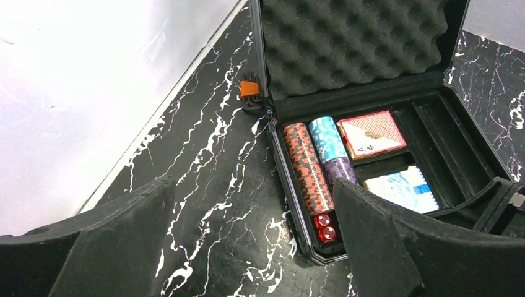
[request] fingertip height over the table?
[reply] 25 centimetres
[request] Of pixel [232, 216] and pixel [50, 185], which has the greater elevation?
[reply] Pixel [50, 185]
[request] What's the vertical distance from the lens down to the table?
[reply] 39 centimetres
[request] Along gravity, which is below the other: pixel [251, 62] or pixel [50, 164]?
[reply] Pixel [251, 62]
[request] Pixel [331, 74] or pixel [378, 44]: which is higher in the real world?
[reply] Pixel [378, 44]
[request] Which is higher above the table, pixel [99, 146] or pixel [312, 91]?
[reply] Pixel [312, 91]
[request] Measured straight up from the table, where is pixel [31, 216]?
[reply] 4 centimetres
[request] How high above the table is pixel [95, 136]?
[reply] 5 centimetres
